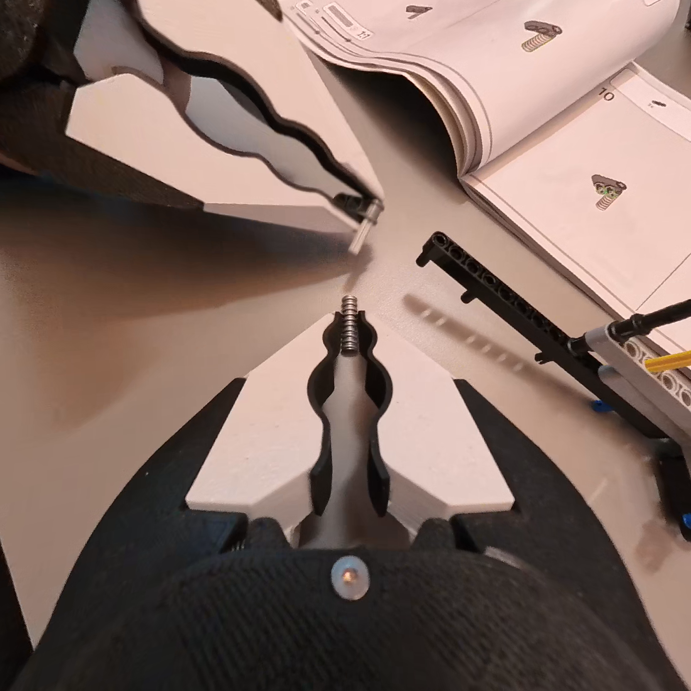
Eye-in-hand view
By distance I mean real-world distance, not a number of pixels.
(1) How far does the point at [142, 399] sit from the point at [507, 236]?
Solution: 189 millimeters
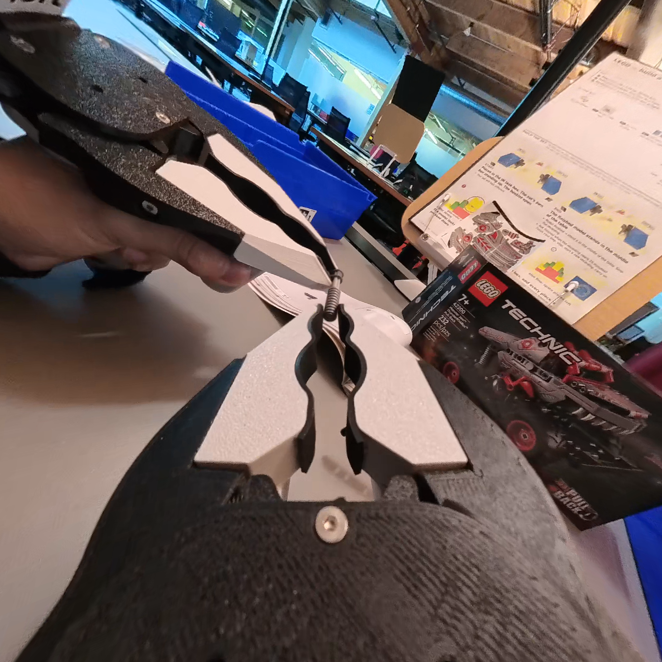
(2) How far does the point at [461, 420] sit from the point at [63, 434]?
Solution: 163 millimeters
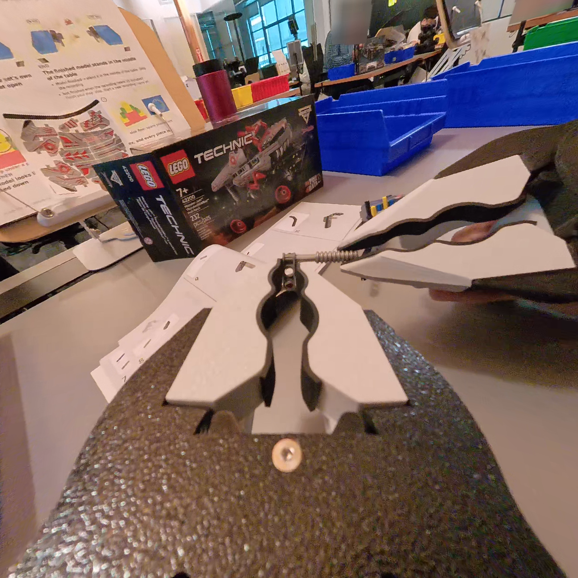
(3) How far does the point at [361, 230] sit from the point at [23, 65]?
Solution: 468 millimeters
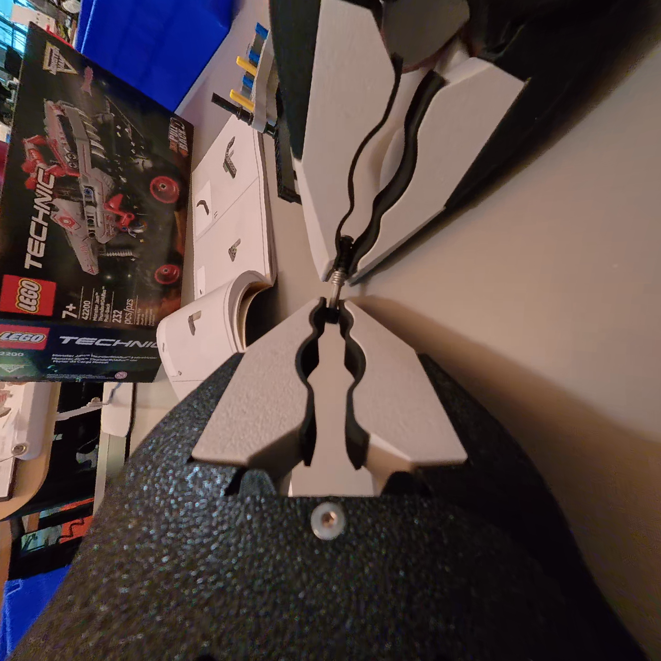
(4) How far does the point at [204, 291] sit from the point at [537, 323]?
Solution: 267 millimeters
